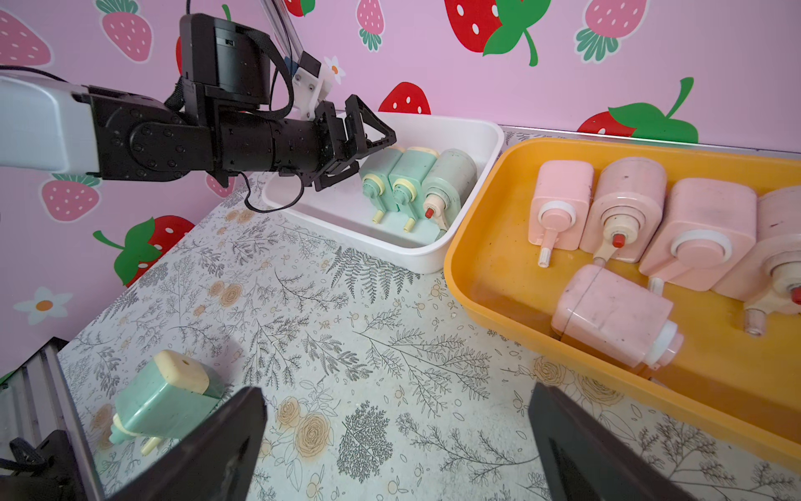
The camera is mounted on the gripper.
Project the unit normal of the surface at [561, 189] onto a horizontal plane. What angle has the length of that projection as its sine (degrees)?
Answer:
3°.
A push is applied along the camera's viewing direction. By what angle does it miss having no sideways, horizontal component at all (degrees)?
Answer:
41°.
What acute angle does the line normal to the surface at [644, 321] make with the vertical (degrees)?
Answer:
5°.
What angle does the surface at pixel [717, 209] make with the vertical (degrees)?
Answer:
90°.
